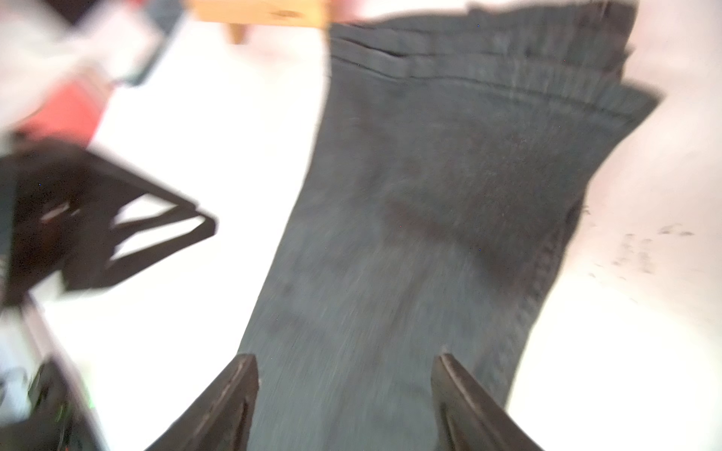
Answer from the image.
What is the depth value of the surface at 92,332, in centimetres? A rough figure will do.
36 centimetres

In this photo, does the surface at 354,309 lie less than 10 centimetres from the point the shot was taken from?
no

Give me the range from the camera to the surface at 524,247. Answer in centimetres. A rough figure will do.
18 centimetres

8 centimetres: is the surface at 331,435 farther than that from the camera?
yes

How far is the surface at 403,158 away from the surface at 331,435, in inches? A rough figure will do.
9 inches

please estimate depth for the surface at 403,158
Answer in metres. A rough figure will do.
0.22 metres

